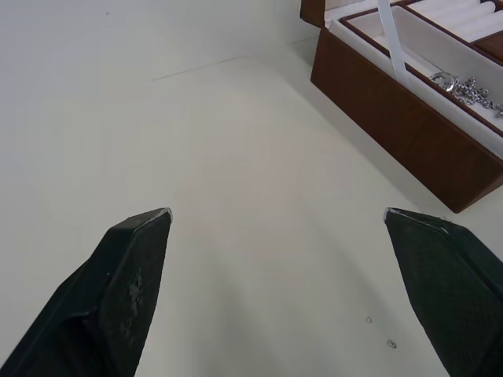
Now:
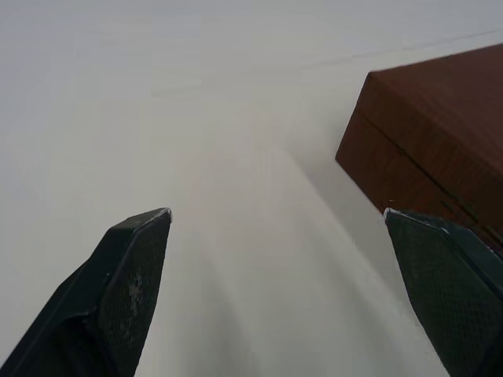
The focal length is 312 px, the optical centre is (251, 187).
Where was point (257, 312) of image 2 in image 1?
[297, 282]
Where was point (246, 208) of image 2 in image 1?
[274, 184]
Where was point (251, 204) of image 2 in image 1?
[279, 180]
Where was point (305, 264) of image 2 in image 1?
[338, 234]
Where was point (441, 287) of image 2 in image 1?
on the gripper
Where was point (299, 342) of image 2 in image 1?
[341, 307]
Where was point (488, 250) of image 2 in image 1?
on the gripper
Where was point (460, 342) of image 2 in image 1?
on the gripper
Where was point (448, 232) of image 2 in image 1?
on the gripper
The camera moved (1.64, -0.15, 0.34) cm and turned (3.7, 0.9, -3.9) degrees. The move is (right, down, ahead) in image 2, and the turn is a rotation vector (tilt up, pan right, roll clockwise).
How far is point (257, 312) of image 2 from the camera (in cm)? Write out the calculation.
In image 1: (297, 282)
Lens distortion: small
Corrected for the turn = (297, 282) rotated by (-3.7, -0.9, 3.9) degrees = (286, 307)
Shift in x = 286 - 257 = 29 px
Pixels from centre = 286 - 251 = 35 px
Depth = (focal length × move right - pixels from centre × move ahead) / shift = (312 × 1.64 - 35 × 0.34) / 29 = (511.68 - 11.9) / 29 = 499.78 / 29 = 17.2 cm
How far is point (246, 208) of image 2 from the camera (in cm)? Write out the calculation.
In image 1: (274, 184)
Lens distortion: small
Corrected for the turn = (274, 184) rotated by (-3.7, -0.9, 3.9) degrees = (269, 206)
Shift in x = 269 - 246 = 23 px
Pixels from centre = 269 - 251 = 18 px
Depth = (focal length × move right - pixels from centre × move ahead) / shift = (312 × 1.64 - 18 × 0.34) / 23 = (511.68 - 6.12) / 23 = 505.56 / 23 = 22.0 cm
